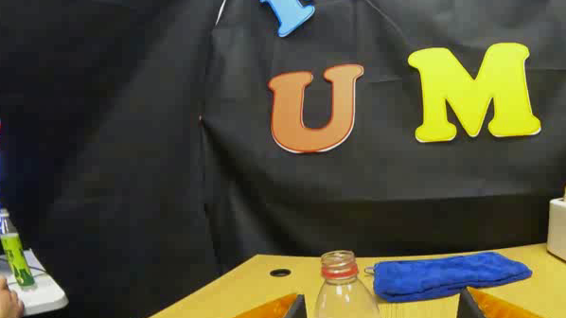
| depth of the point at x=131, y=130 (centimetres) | 78.8 |
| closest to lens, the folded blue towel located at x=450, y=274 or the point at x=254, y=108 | folded blue towel located at x=450, y=274 |
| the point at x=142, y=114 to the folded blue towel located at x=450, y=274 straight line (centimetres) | 90.4 |
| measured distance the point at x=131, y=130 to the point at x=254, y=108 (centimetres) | 38.9 |
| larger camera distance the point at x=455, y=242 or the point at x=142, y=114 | point at x=142, y=114 |
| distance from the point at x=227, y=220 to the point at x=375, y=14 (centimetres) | 85.5 |
